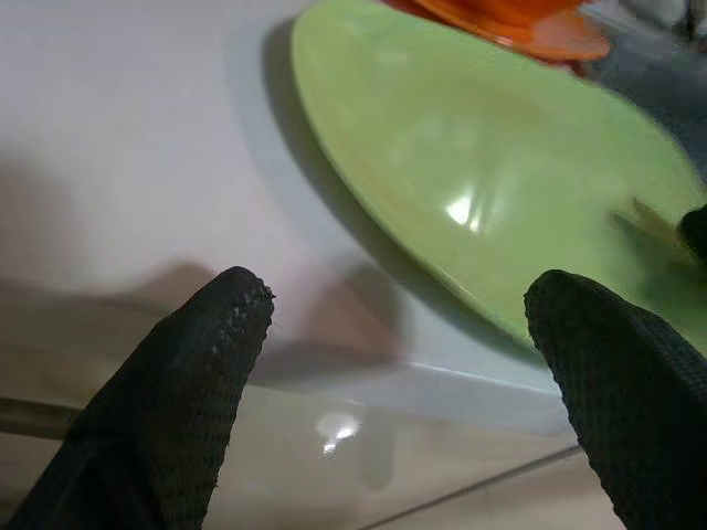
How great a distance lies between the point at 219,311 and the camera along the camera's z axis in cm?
7.9

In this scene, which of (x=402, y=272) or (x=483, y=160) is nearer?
(x=402, y=272)

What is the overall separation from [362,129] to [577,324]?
123 millimetres

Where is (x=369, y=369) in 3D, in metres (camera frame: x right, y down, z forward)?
(0.004, 0.032, 0.143)

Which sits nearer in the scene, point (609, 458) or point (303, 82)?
point (609, 458)

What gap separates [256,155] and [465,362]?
0.105 m

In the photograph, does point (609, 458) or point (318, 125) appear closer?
point (609, 458)

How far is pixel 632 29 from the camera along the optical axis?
50.7 centimetres

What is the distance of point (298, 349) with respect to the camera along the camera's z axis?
132 mm

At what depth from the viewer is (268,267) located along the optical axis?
138 mm

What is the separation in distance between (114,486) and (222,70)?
0.177 meters

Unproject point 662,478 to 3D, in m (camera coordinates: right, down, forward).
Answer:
(0.042, 0.029, 0.061)

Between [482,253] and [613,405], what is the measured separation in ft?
0.316

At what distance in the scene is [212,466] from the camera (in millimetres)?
73

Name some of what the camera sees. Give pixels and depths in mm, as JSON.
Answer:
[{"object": "plate", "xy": [475, 166], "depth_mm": 206}]

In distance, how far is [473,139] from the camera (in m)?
0.219

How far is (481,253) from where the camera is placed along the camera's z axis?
6.43 inches

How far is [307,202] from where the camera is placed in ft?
0.522
